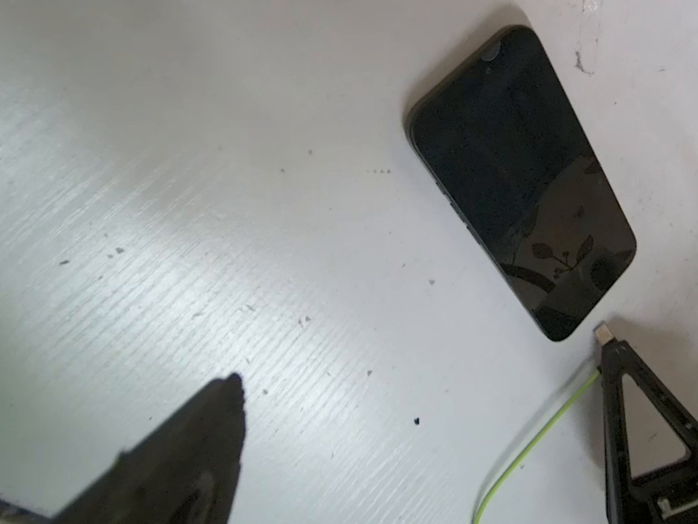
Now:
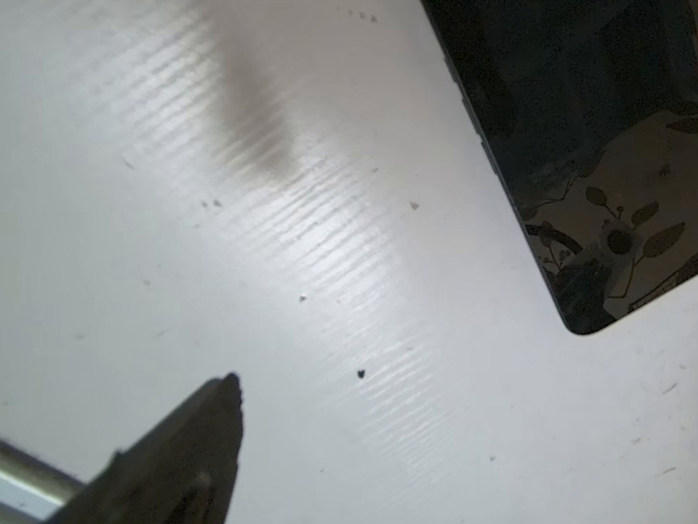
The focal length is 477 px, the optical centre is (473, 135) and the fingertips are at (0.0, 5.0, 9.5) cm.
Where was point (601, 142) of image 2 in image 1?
[534, 201]
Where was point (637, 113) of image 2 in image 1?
[549, 174]
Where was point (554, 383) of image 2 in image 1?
[551, 386]
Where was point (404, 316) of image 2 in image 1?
[439, 366]
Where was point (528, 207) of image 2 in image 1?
[503, 261]
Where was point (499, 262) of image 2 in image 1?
[494, 305]
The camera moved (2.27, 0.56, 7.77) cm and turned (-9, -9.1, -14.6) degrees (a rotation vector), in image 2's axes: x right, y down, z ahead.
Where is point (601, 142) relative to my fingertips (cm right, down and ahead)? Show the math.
Same point in image 1: (534, 201)
Lens distortion: small, but non-square pixels can throw off triangulation
Depth by eye: about 14.5 cm
Right of the camera = (x - centre x) * depth / focal length = (601 - 473) * 14.5 / 477 = 3.9 cm
Down from the camera = (y - centre y) * depth / focal length = (142 - 135) * 14.5 / 477 = 0.2 cm
From the fingertips = (right, down, depth) - fingertips = (3.9, 0.2, 14.5) - (0.0, 5.0, 9.5) = (3.9, -4.8, 5.0) cm
If I closed now, would that point be between the fingertips? no
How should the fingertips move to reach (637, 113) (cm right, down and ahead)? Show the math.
Same point in image 1: (549, 174)
Lens distortion: small, but non-square pixels can throw off triangulation
Depth by eye: about 14.4 cm
Right of the camera = (x - centre x) * depth / focal length = (637 - 473) * 14.4 / 477 = 5.0 cm
Down from the camera = (y - centre y) * depth / focal length = (113 - 135) * 14.4 / 477 = -0.7 cm
From the fingertips = (right, down, depth) - fingertips = (5.0, -0.7, 14.4) - (0.0, 5.0, 9.5) = (5.0, -5.7, 4.9) cm
If I closed now, would that point be between the fingertips? no
